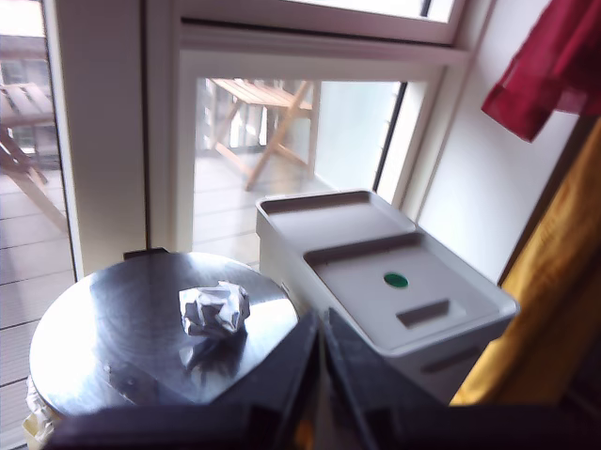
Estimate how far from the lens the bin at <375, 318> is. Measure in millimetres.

513 millimetres from the camera.

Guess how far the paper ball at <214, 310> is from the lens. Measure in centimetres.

44.6 centimetres.

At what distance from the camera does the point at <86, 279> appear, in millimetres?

Around 526 millimetres.

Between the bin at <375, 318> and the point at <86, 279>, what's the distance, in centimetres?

~35.5 centimetres

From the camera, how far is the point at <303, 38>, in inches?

29.9 inches.

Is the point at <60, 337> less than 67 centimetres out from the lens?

Yes.

